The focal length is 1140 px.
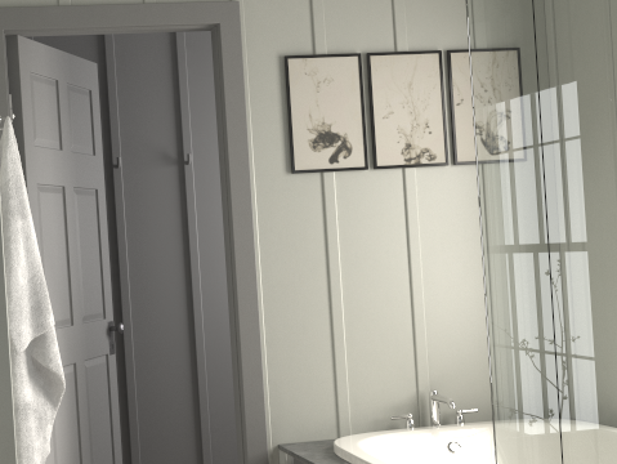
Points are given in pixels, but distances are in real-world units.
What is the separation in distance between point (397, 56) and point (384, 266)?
0.84 metres

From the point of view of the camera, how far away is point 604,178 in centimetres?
241

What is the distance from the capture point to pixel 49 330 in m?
3.35

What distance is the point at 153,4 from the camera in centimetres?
435

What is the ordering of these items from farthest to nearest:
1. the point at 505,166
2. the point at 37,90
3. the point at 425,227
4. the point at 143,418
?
the point at 143,418, the point at 425,227, the point at 37,90, the point at 505,166

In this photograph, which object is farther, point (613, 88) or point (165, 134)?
point (165, 134)

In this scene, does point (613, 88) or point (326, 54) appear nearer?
point (613, 88)

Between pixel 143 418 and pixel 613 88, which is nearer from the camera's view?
pixel 613 88

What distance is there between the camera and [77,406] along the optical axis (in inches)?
180

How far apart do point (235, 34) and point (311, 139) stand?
0.51 m

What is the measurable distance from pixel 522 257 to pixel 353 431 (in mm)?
2009

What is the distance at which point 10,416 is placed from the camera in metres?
3.15

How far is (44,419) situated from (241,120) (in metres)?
1.55

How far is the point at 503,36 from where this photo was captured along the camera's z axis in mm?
2755

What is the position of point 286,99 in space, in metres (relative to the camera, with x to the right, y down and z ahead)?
(-0.09, -0.52, 4.53)

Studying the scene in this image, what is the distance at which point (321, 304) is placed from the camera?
4546mm

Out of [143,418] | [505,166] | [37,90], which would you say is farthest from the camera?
[143,418]

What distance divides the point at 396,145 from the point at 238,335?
3.24 feet

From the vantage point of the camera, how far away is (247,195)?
175 inches

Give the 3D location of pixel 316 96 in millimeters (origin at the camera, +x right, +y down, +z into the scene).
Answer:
(26, -533, 4551)

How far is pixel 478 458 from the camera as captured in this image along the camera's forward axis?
14.6 ft

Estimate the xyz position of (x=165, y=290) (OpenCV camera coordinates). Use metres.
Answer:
(-0.71, 0.29, 5.67)

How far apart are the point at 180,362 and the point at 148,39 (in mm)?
1632
